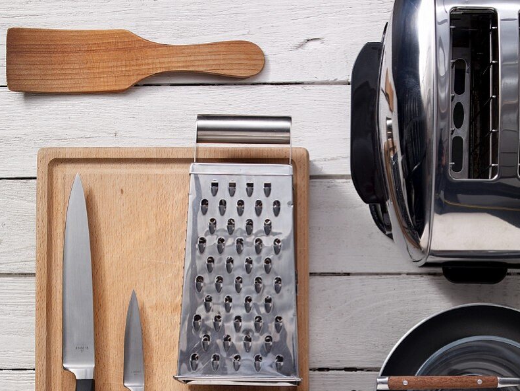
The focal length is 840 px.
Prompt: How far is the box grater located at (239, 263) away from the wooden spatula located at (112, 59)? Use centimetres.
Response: 24.2 centimetres

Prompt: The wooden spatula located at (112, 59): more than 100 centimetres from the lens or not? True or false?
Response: False

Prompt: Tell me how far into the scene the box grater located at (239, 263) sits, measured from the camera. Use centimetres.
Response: 71.4 centimetres

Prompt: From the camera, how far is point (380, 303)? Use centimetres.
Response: 79.0 centimetres

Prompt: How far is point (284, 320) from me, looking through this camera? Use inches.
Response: 28.3 inches

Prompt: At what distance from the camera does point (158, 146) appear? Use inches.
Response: 31.4 inches

